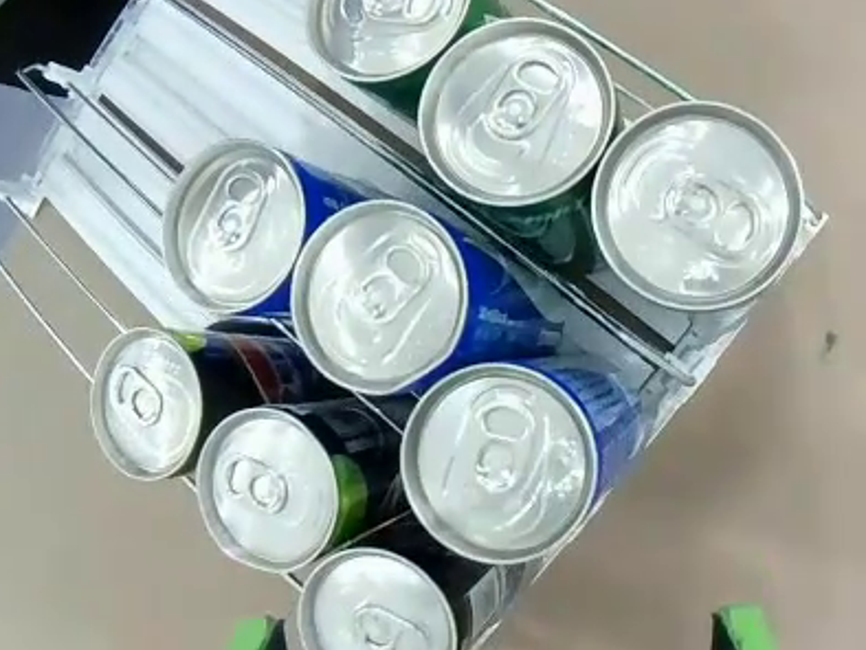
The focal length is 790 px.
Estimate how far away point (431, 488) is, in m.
0.203
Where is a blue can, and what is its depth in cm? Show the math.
Position in the image: (403, 301)
Edges: (392, 199), (441, 375)
Span in the image = √((441 - 392)² + (375 - 199)²) = 183 px
Actual span ≈ 4.9 cm
Depth = focal length · actual span / span in the image = 790 · 4.9 / 183 = 21.2 cm
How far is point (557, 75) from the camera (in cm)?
19.5
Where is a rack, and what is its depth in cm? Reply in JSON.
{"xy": [667, 352], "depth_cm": 32.2}
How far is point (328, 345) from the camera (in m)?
0.213
